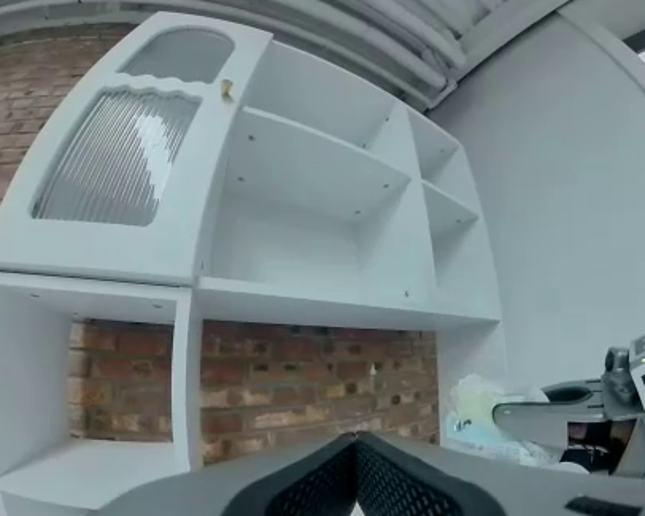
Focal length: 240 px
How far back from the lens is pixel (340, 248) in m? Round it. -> 0.68m
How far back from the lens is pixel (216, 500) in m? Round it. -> 0.04m
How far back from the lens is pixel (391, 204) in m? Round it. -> 0.60m
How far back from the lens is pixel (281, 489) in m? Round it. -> 0.05m
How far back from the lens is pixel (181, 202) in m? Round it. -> 0.29m
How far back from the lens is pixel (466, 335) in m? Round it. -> 0.61m
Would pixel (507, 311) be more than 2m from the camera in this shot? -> No
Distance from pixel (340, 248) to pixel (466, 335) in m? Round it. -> 0.46m
